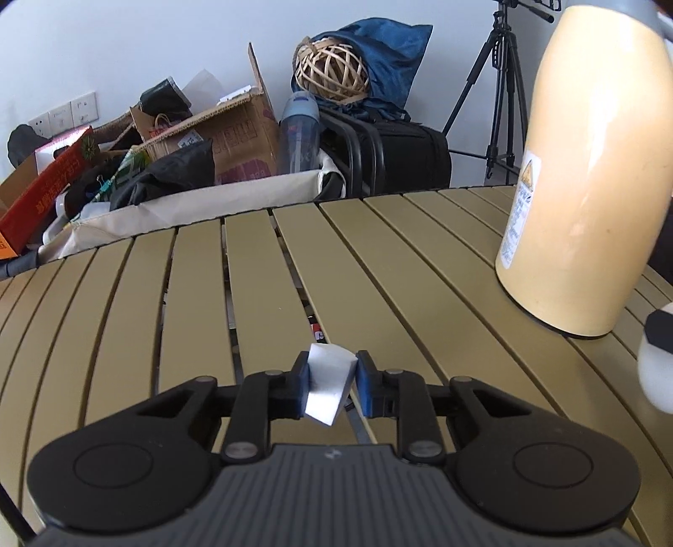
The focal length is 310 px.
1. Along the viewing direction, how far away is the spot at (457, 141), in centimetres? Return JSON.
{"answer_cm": 99.2}
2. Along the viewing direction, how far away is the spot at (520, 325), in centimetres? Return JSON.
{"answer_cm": 21.6}
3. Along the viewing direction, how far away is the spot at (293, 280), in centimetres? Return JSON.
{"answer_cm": 27.4}
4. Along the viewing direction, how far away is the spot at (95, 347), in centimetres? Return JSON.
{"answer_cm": 20.0}
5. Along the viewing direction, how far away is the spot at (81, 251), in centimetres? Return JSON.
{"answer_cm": 33.2}
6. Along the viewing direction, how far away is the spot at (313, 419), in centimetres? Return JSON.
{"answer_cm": 16.5}
